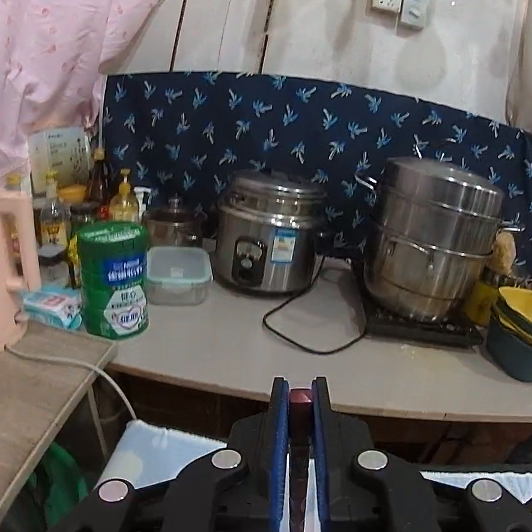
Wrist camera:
Operator: Would panning the wrist camera slightly left bring the steel steamer pot near (x=437, y=238) nearer the image centre?
Robot: no
Operator: Seen through the back of a slide of this image, which side holds the steel steamer pot near (x=437, y=238), left or right?
Robot: left
